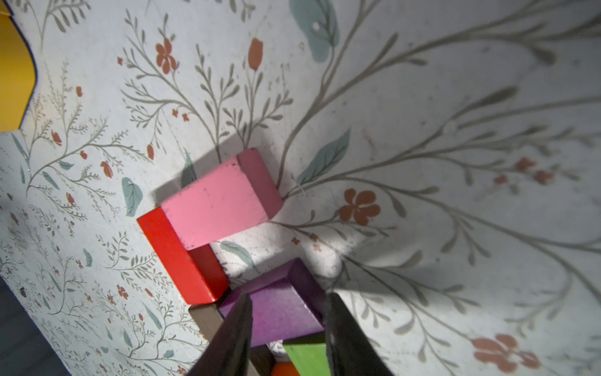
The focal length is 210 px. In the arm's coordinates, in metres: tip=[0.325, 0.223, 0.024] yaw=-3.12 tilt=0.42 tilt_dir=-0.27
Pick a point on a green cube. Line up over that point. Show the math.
Green cube: at (305, 349)
Spot straight below the gripper: (295, 300)
Gap right in the picture ≈ 0.005 m
Gap up in the picture ≈ -0.027 m
Picture right, in the arm's axes = (cos(yaw), sin(yaw)) = (cos(-3.12), sin(-3.12)) = (-1.000, -0.022)
Picture up, in the arm's axes = (-sin(yaw), cos(yaw)) = (0.022, -1.000)
Move = gap right · picture right + gap up · picture up = 0.005 · (-1.000, -0.022) + (-0.027) · (0.022, -1.000) = (-0.006, 0.027) m
Target = tip + move = (0.325, 0.223) + (-0.006, 0.027) = (0.319, 0.250) m
Distance to move = √((-0.006)² + 0.027²) = 0.028 m
Already lined up (within 0.02 m)? 0.028 ≥ 0.02, so no
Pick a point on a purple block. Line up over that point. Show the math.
Purple block: at (286, 294)
Spot straight below the gripper: (295, 300)
Gap right in the picture ≈ -0.004 m
Gap up in the picture ≈ 0.002 m
Picture right, in the arm's axes = (cos(yaw), sin(yaw)) = (cos(-3.12), sin(-3.12)) = (-1.000, -0.022)
Picture up, in the arm's axes = (-sin(yaw), cos(yaw)) = (0.022, -1.000)
Move = gap right · picture right + gap up · picture up = -0.004 · (-1.000, -0.022) + 0.002 · (0.022, -1.000) = (0.004, -0.002) m
Target = tip + move = (0.325, 0.223) + (0.004, -0.002) = (0.329, 0.221) m
Distance to move = √(0.004² + (-0.002)²) = 0.004 m
Already lined up (within 0.02 m)? 0.004 < 0.02, so yes
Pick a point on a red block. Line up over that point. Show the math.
Red block: at (195, 270)
Spot straight below the gripper: (295, 300)
Gap right in the picture ≈ -0.061 m
Gap up in the picture ≈ -0.005 m, ignoring height (the point only appears above the landing spot because of the viewpoint)
Picture right, in the arm's axes = (cos(yaw), sin(yaw)) = (cos(-3.12), sin(-3.12)) = (-1.000, -0.022)
Picture up, in the arm's axes = (-sin(yaw), cos(yaw)) = (0.022, -1.000)
Move = gap right · picture right + gap up · picture up = -0.061 · (-1.000, -0.022) + (-0.005) · (0.022, -1.000) = (0.061, 0.006) m
Target = tip + move = (0.325, 0.223) + (0.061, 0.006) = (0.386, 0.229) m
Distance to move = √(0.061² + 0.006²) = 0.061 m
Already lined up (within 0.02 m)? 0.061 ≥ 0.02, so no
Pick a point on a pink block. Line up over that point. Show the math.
Pink block: at (232, 200)
Spot straight below the gripper: (295, 300)
Gap right in the picture ≈ -0.028 m
Gap up in the picture ≈ 0.044 m
Picture right, in the arm's axes = (cos(yaw), sin(yaw)) = (cos(-3.12), sin(-3.12)) = (-1.000, -0.022)
Picture up, in the arm's axes = (-sin(yaw), cos(yaw)) = (0.022, -1.000)
Move = gap right · picture right + gap up · picture up = -0.028 · (-1.000, -0.022) + 0.044 · (0.022, -1.000) = (0.029, -0.043) m
Target = tip + move = (0.325, 0.223) + (0.029, -0.043) = (0.354, 0.180) m
Distance to move = √(0.029² + (-0.043)²) = 0.052 m
Already lined up (within 0.02 m)? 0.052 ≥ 0.02, so no
